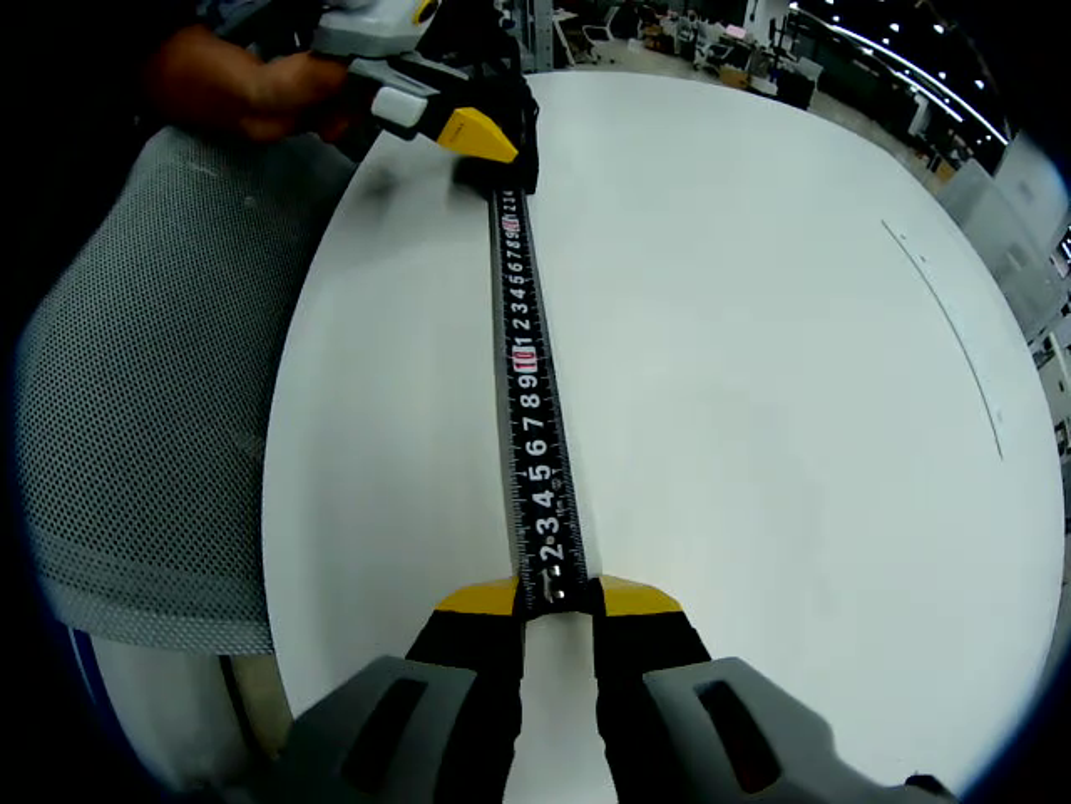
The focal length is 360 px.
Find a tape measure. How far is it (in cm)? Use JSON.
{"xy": [544, 523], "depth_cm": 12.1}
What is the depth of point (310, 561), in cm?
13.3
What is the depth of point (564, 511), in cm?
12.3
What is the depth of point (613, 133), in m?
0.268
